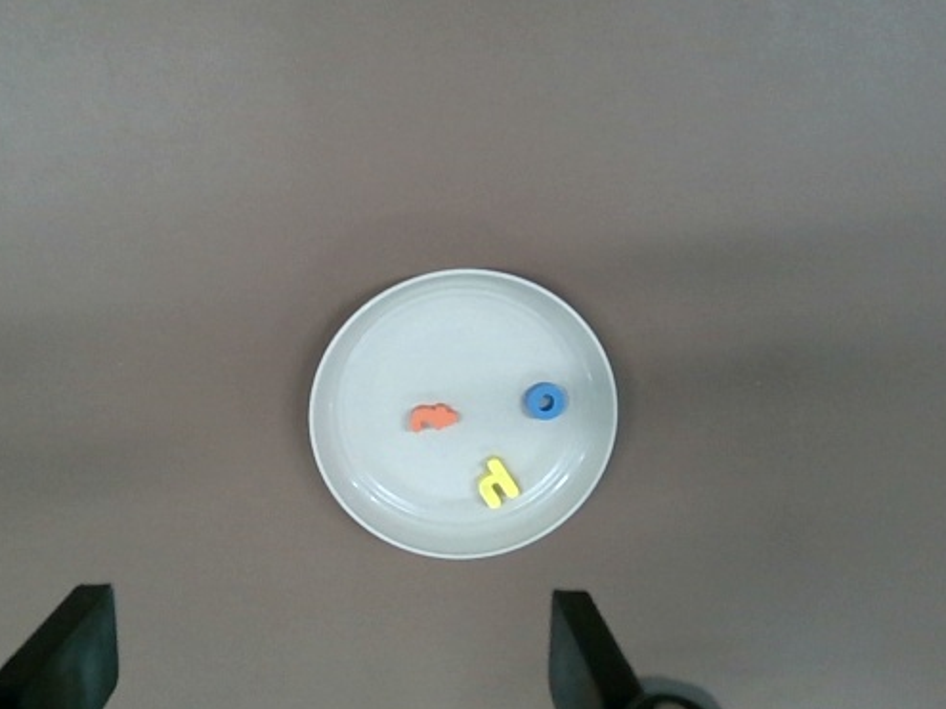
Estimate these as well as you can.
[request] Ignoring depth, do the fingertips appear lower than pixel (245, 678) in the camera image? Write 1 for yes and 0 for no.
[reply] 0
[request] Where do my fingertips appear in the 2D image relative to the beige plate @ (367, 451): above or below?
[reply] below
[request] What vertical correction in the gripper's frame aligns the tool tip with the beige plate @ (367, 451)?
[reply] down: 57 mm
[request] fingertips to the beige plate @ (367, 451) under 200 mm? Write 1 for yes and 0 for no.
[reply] 0
